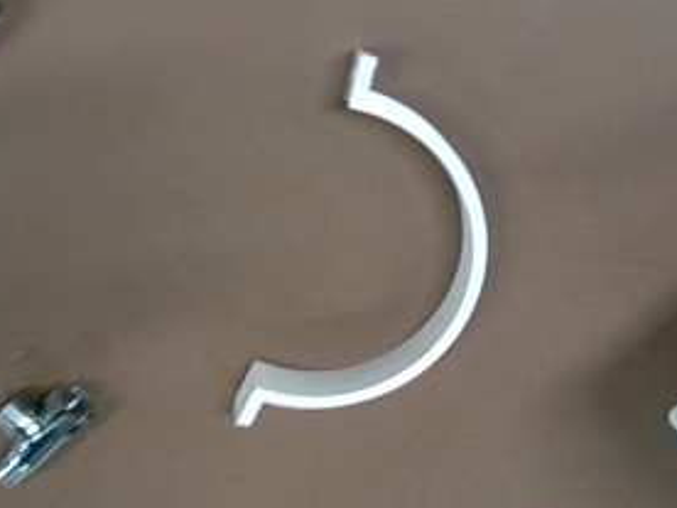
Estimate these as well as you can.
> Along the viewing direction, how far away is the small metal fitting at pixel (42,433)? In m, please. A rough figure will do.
About 0.48 m from the camera.
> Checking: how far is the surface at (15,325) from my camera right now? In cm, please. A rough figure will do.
The surface at (15,325) sits about 47 cm away.
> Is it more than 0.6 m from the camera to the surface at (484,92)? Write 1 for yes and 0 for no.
0
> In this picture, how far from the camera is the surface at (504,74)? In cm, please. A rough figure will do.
I'd say 45 cm.
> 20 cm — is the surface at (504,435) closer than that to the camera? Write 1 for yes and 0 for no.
0
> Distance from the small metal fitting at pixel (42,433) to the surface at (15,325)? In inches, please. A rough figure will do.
My estimate is 2 in.
